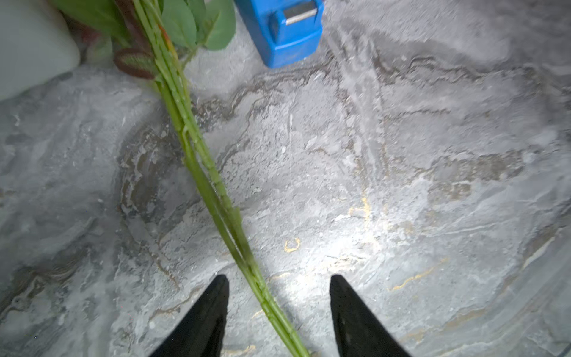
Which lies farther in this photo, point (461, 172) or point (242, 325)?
point (461, 172)

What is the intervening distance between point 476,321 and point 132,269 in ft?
1.053

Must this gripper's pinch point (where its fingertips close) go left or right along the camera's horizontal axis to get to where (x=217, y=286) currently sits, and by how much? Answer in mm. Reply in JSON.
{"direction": "left", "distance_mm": 27}

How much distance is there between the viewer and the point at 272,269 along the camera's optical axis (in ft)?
0.563

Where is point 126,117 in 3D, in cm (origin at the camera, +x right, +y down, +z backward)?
(-12.2, -3.8, -15.7)

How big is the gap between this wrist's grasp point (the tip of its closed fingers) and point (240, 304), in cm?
9.8

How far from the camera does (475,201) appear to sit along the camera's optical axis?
201 millimetres

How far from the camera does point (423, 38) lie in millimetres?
196

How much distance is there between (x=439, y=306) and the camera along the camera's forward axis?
193 millimetres

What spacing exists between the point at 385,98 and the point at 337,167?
0.078 m

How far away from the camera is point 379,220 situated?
0.611 feet

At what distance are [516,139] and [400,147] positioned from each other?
13.6cm

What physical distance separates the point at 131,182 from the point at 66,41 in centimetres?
9.5

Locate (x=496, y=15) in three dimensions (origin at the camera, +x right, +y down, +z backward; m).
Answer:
(0.226, -0.150, -0.209)

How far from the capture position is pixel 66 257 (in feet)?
0.494

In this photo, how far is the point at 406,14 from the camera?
194mm

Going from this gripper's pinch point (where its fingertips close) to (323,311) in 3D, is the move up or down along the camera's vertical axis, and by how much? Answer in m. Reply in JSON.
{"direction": "down", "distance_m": 0.068}

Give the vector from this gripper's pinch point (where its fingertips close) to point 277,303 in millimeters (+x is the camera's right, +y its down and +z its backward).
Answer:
(-3, 58, -77)

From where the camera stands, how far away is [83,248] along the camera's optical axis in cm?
15.2

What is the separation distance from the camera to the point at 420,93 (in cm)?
19.5

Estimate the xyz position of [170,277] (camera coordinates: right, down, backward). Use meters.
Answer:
(-0.089, 0.082, -0.160)

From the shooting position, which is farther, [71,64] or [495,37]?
[495,37]

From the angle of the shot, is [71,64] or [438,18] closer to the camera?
[71,64]

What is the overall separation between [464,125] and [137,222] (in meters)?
0.312

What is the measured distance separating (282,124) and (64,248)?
0.625ft
